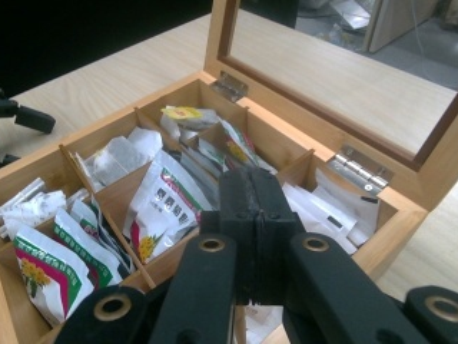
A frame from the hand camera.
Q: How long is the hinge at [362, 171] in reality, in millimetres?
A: about 37 millimetres
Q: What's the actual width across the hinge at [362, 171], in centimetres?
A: about 1.9 centimetres
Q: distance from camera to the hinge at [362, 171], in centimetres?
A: about 20.5 centimetres
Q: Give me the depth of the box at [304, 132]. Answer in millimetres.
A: about 235 millimetres
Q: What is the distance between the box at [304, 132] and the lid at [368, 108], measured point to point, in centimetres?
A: about 4.7 centimetres
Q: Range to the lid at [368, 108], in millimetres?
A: about 209 millimetres
